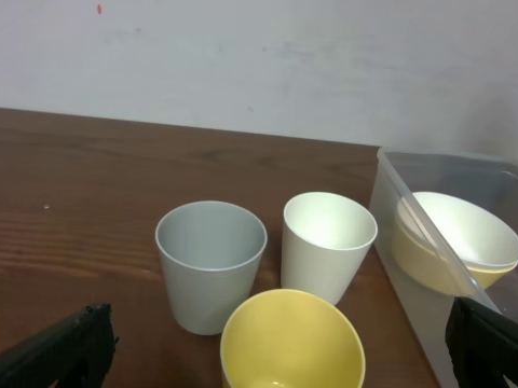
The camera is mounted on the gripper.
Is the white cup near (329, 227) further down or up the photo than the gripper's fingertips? up
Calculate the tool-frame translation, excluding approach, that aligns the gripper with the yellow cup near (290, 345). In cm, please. 1.2 right and 11.5 down
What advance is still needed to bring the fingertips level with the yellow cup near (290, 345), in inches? 3.5
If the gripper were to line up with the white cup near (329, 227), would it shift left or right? right
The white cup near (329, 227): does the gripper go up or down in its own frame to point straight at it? down
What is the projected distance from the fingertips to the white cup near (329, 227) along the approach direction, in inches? 8.1
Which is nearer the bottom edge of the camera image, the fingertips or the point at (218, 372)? the point at (218, 372)
